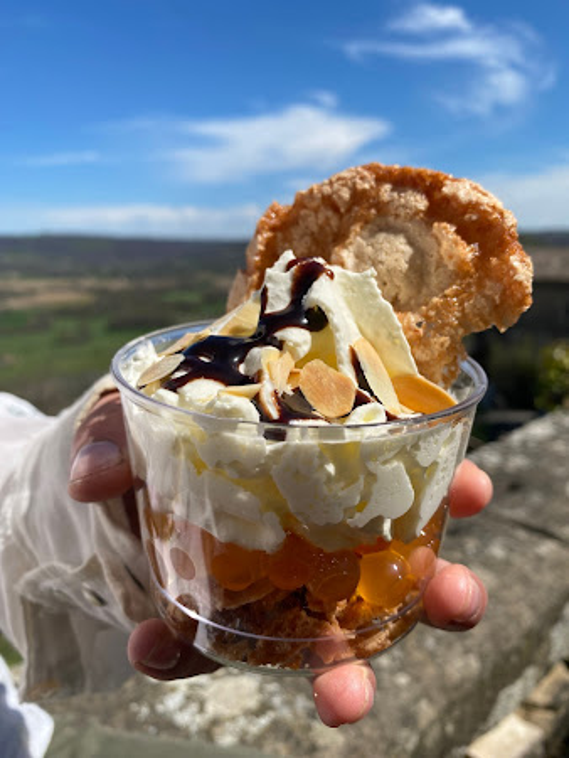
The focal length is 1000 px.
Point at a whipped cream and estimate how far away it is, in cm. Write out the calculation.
Location: (295, 389)
Endpoints: (127, 406), (467, 430)
Size in pixels = sqrt((467 - 127)^2 + (430 - 406)^2) = 341 px
Real size ≈ 8.2 cm
Depth = focal length * real size / size in pixels = 1000 * 8.2 / 341 = 24.0 cm
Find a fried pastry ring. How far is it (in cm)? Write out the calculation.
Location: (408, 251)
Endpoints: (266, 211), (529, 292)
Size in pixels = sqrt((529 - 266)^2 + (292 - 211)^2) = 275 px
Real size ≈ 7.9 cm
Depth = focal length * real size / size in pixels = 1000 * 7.9 / 275 = 28.7 cm
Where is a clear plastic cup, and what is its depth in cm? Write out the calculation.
Location: (292, 523)
Endpoints: (140, 512), (440, 533)
Size in pixels = sqrt((440 - 140)^2 + (533 - 512)^2) = 301 px
Real size ≈ 7.3 cm
Depth = focal length * real size / size in pixels = 1000 * 7.3 / 301 = 24.3 cm
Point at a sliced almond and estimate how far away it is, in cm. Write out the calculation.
Location: (376, 374)
Endpoints: (359, 339), (398, 415)
Size in pixels = sqrt((398 - 359)^2 + (415 - 339)^2) = 85 px
Real size ≈ 2.2 cm
Depth = focal length * real size / size in pixels = 1000 * 2.2 / 85 = 25.9 cm
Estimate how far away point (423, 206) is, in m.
0.289
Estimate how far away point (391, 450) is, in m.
0.232
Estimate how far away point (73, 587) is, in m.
0.342
